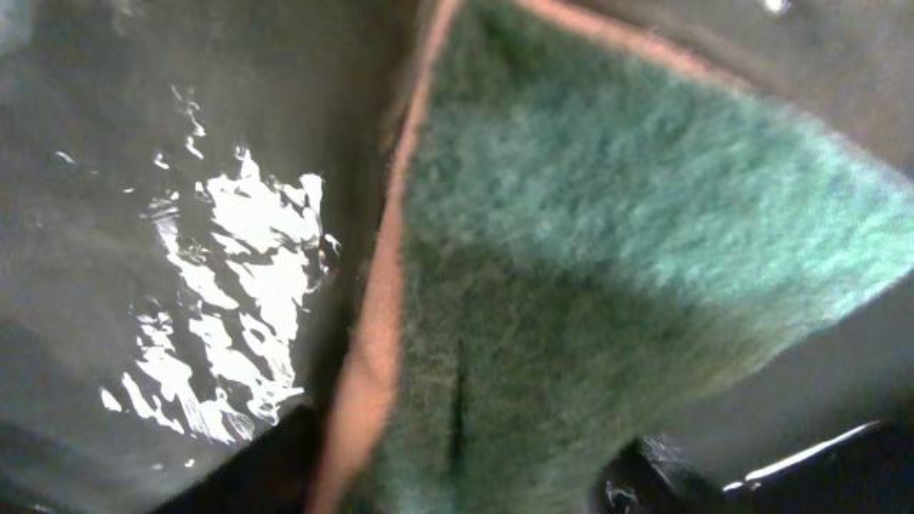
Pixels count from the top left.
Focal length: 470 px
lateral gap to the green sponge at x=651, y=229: 3.1 cm to the right.
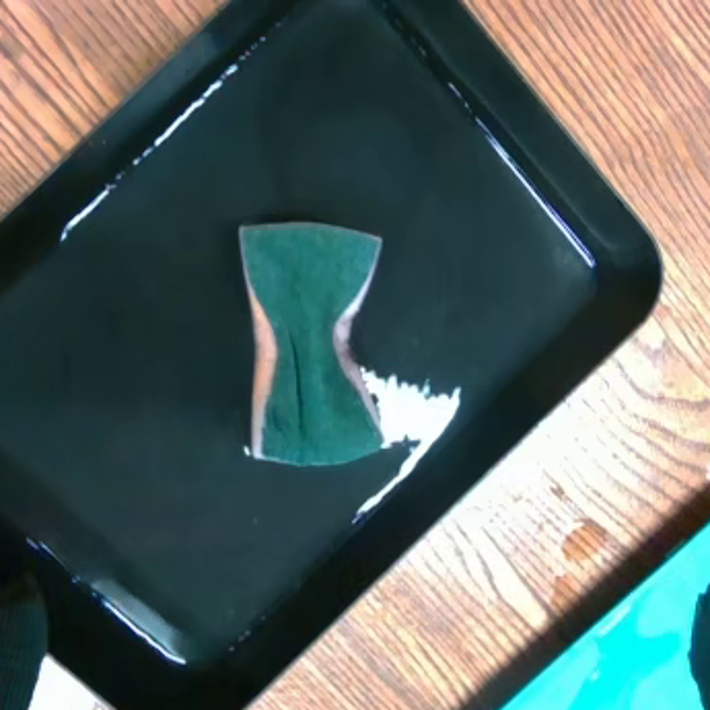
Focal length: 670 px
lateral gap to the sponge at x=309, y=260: 2.1 cm to the left.
